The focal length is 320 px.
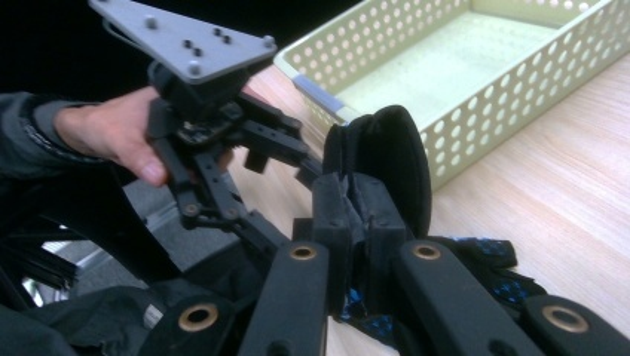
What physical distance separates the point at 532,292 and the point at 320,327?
19.6cm

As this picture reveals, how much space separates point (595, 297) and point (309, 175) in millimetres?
187

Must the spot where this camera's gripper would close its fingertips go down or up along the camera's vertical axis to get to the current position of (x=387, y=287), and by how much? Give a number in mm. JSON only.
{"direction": "down", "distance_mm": 20}

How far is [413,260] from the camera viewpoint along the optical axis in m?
0.07

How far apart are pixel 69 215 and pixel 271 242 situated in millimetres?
403

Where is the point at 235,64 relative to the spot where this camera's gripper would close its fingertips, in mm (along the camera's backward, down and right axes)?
(-66, -69, -52)

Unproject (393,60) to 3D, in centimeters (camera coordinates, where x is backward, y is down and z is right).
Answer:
(-40.8, -14.9, 10.0)

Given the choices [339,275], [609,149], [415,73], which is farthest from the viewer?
[415,73]

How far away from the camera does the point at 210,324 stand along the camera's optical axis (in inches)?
2.15

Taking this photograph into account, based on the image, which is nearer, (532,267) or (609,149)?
(532,267)

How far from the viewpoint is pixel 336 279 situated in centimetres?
7.7

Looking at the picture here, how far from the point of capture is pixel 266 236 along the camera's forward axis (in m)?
0.18

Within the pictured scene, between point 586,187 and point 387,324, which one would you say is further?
point 586,187

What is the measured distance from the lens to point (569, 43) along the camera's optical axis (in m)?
0.23

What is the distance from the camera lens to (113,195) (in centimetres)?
46.5

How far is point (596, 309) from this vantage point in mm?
181

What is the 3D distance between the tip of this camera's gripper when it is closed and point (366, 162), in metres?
0.02

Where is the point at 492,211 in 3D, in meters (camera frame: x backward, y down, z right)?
(-0.238, 0.025, 0.132)

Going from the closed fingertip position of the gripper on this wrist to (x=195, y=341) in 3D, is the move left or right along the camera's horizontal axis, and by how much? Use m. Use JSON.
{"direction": "left", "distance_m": 0.028}

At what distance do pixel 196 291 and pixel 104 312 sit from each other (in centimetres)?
10.3

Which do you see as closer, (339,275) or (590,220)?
(339,275)

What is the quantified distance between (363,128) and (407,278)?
2.38 inches

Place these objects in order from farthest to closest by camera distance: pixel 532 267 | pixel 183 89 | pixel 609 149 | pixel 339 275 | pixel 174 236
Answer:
1. pixel 174 236
2. pixel 609 149
3. pixel 532 267
4. pixel 183 89
5. pixel 339 275

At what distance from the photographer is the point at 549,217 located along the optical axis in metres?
0.22

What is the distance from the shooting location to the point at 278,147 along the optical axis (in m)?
0.23

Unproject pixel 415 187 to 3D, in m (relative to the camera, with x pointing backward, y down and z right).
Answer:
(-0.104, 0.003, 0.032)

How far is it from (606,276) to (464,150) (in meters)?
0.11
